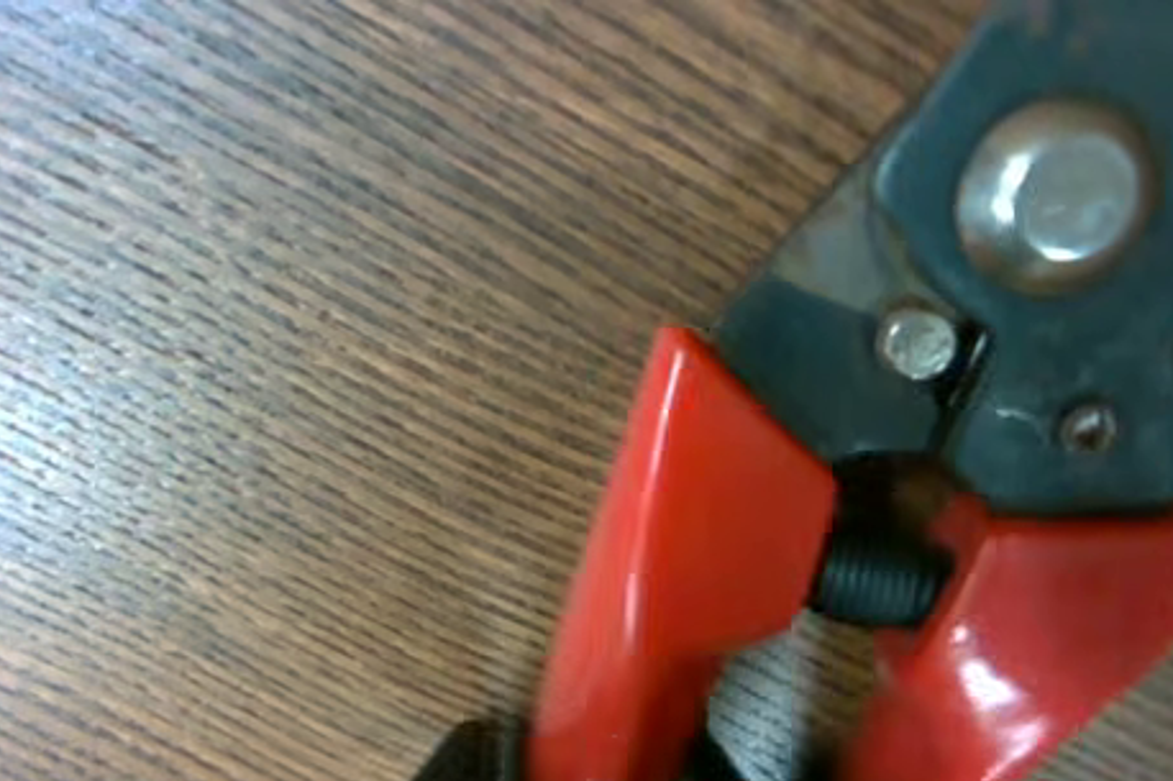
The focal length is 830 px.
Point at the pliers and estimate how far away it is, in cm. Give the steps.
Location: (948, 336)
Endpoints: (648, 369), (1143, 674)
Size in pixels = sqrt((1143 - 648)**2 + (674 - 369)**2) = 581 px
Real size ~ 5.2 cm
Distance = focal length * real size / size in pixels = 830 * 5.2 / 581 = 7.4 cm
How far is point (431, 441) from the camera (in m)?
0.09
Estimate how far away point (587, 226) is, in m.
0.08
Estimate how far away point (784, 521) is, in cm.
7.1
